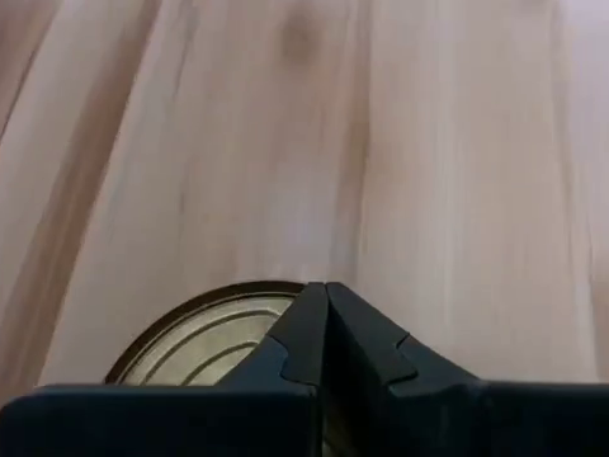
> Please determine whether pixel [81, 23] is closer to the camera than the gold-topped tin at [199, 349]. Reply YES or NO.
NO.
> If I'm looking through this camera, how far away is pixel [15, 89] (metres)? Just the number.
0.158
> Can you tell how far pixel [297, 81] is from the camera (metres)? Just the number.
0.166
> How far from the camera would you say pixel [209, 249] is (metres)? Just the number.
0.143
> Which is closest to the camera between pixel [454, 50] and pixel [275, 189]?
pixel [275, 189]
> Is pixel [600, 26] less than 0.4 m out from the lens? Reply YES or NO.
YES.
